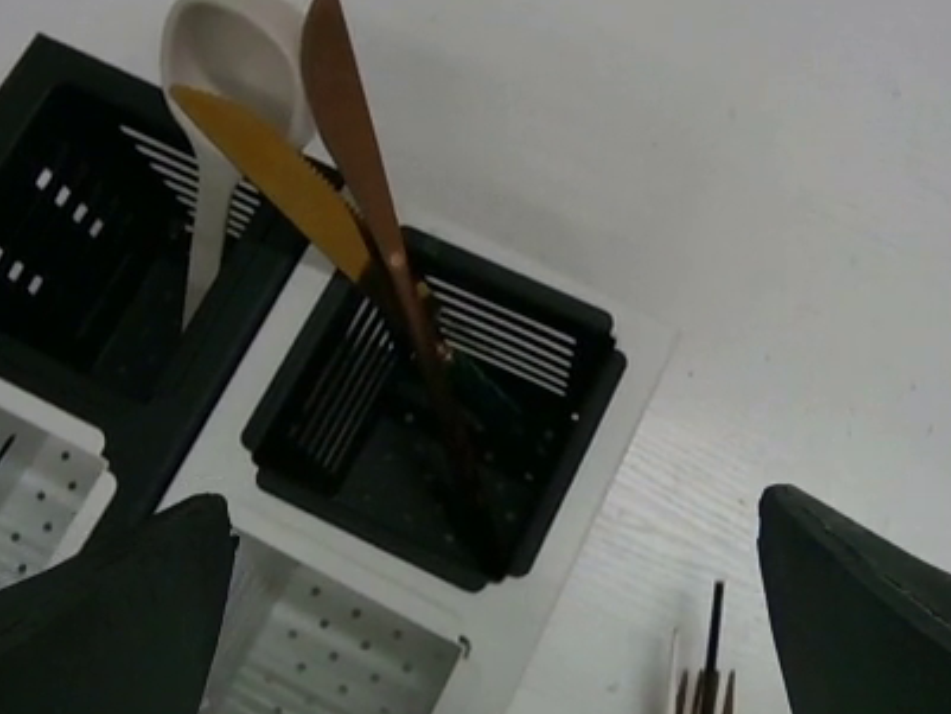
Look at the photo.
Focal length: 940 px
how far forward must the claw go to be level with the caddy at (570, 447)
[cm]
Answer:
6.9 centimeters
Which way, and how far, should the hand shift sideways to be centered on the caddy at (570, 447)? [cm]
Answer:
right: 1.7 centimeters
